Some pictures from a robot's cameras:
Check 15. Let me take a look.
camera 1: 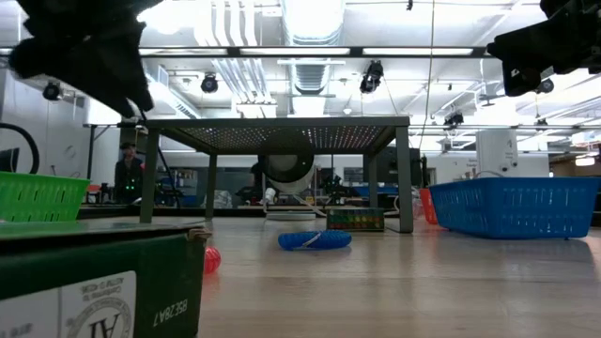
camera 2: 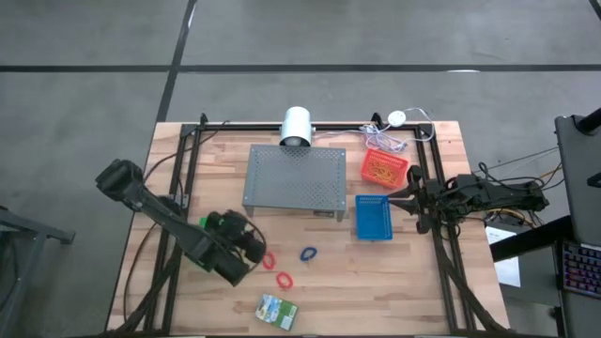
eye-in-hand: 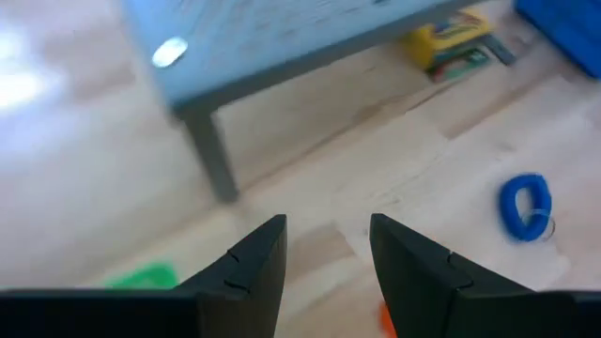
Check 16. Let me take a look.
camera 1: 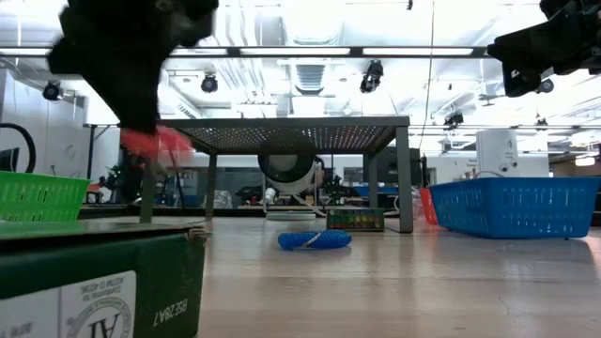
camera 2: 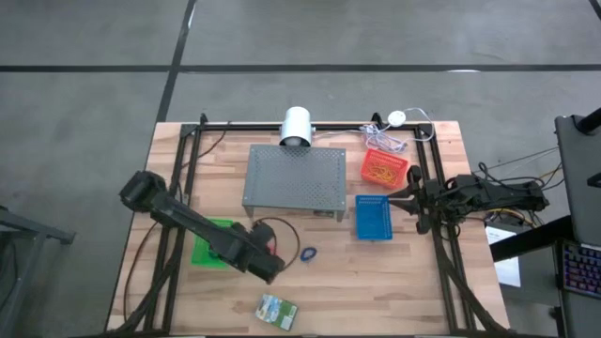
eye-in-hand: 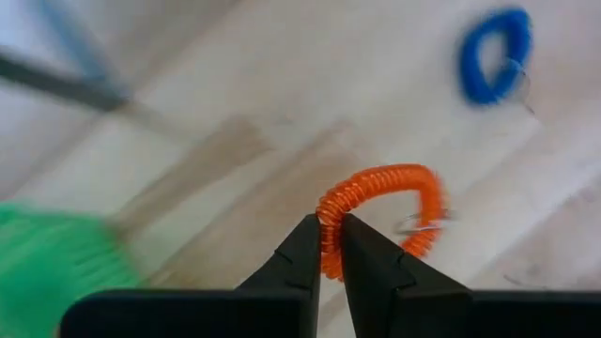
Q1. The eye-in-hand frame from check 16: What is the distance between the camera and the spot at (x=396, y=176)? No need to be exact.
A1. 11 cm

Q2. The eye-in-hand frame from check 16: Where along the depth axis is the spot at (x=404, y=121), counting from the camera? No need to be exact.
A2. 19 cm

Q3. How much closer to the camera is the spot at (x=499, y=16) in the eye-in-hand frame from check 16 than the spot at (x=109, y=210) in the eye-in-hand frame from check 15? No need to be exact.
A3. 5 cm

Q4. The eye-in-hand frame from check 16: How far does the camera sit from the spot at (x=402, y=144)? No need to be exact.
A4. 19 cm

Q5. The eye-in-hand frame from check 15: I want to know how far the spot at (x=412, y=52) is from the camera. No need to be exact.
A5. 30 cm

